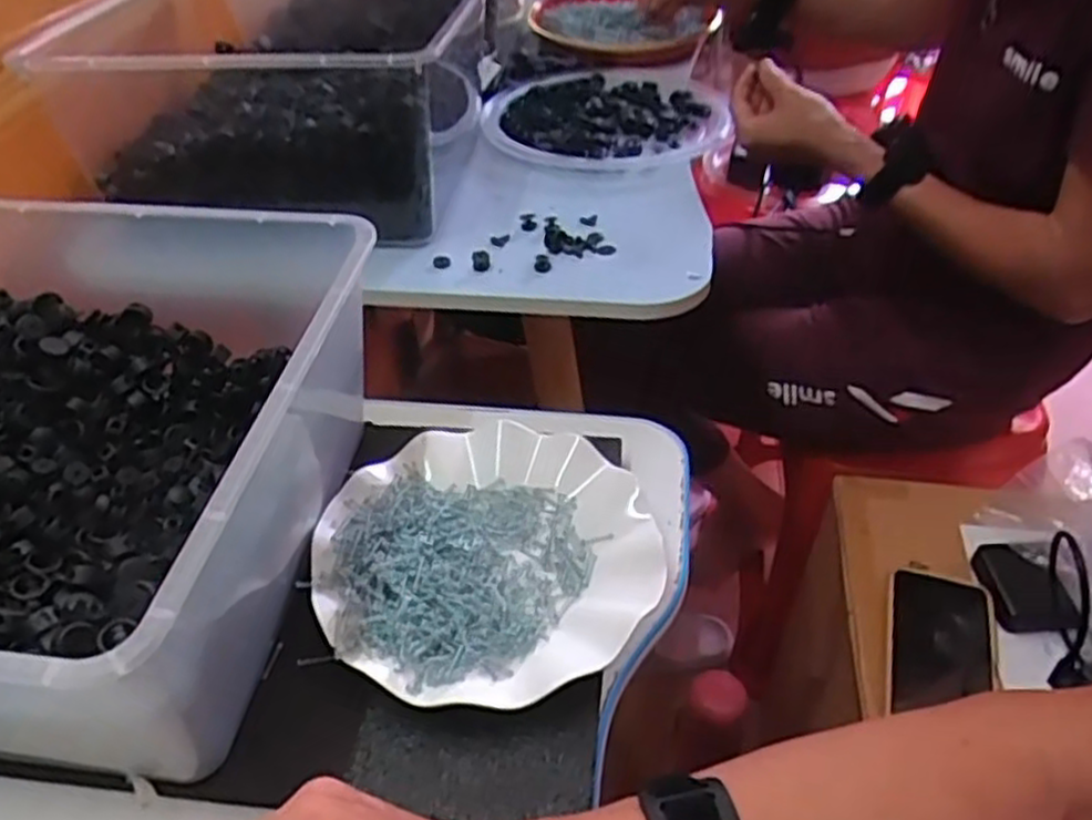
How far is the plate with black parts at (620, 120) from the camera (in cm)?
81.2
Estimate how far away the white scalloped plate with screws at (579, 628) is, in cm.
45.6
